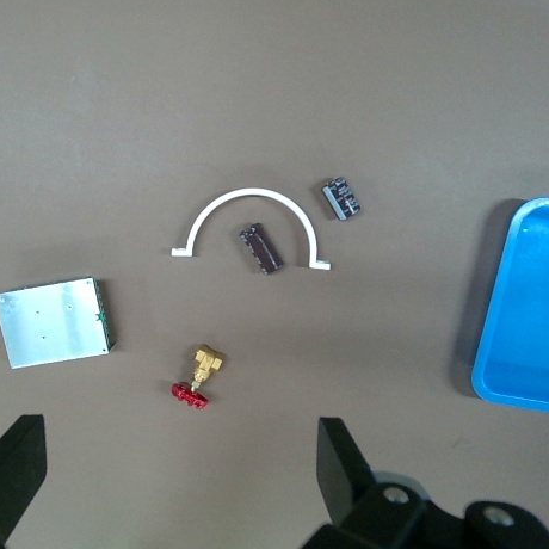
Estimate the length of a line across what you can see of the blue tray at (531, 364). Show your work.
Real size ≈ 26.5 cm
Opposite edges: (530, 201), (530, 408)
Size in pixels = 408 - 201 = 207 px
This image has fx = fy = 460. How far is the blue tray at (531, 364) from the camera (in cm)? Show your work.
Distance from the camera = focal length · real size / size in pixels = 460 · 26.5 / 207 = 58.9 cm
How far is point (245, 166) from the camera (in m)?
0.58
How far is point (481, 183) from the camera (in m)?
0.58
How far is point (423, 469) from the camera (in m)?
0.64
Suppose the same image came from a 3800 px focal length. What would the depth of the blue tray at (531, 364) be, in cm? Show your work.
Distance from the camera = focal length · real size / size in pixels = 3800 · 26.5 / 207 = 486.5 cm
